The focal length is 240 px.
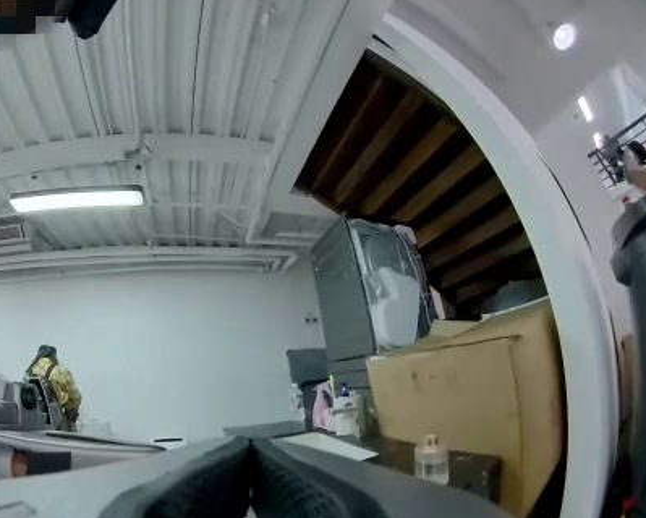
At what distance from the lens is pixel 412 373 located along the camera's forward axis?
675mm

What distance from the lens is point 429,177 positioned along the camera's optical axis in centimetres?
206.7

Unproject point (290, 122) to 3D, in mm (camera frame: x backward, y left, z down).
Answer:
(-1684, 183, -968)

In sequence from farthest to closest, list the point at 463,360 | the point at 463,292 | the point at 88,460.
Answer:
the point at 463,292
the point at 463,360
the point at 88,460

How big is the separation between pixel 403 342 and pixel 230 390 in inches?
79.82

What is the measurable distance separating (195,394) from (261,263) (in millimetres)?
1867

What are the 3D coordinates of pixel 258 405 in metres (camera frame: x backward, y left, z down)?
(-2.361, 0.668, 1.650)

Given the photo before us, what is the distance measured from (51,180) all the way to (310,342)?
3.437 m

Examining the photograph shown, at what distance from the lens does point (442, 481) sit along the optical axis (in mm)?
356

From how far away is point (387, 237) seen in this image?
1.676 meters

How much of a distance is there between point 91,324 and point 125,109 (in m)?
2.264

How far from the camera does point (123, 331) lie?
2018 millimetres

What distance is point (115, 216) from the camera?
2082 mm

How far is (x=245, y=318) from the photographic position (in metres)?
2.820

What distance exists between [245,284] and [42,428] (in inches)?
122.00

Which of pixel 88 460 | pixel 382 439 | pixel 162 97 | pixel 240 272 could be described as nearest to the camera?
pixel 88 460

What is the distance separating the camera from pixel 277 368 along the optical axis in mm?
2699

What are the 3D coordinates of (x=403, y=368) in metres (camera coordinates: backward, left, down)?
(-0.703, -0.258, 0.315)

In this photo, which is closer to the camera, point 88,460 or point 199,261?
point 88,460

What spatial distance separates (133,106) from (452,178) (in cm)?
224.0

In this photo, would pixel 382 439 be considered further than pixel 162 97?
No

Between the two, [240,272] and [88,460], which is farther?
[240,272]

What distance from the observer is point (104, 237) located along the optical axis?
225.6cm
